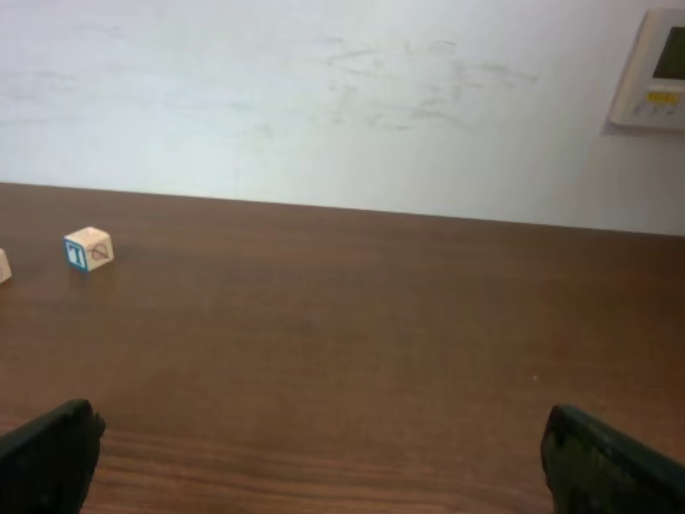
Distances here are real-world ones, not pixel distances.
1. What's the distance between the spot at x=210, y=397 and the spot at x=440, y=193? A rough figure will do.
16 inches
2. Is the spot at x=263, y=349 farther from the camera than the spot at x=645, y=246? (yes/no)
No
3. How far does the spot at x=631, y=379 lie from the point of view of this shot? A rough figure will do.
15 inches
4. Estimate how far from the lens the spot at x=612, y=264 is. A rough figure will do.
22 inches
